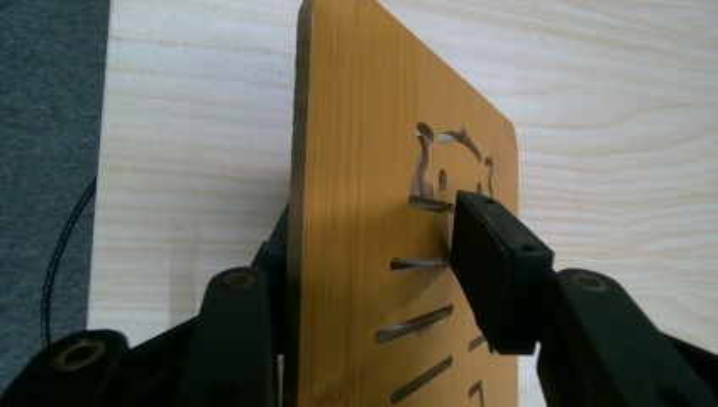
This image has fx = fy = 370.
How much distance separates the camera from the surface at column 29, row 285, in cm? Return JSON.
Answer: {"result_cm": 62.6}
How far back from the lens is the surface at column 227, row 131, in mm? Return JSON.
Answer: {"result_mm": 147}
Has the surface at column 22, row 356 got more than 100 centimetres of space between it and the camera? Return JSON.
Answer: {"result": false}
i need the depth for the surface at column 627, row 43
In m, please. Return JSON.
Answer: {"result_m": 0.205}
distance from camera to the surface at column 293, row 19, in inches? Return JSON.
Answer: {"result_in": 6.2}
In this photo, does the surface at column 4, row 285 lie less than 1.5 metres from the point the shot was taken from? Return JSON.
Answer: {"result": true}
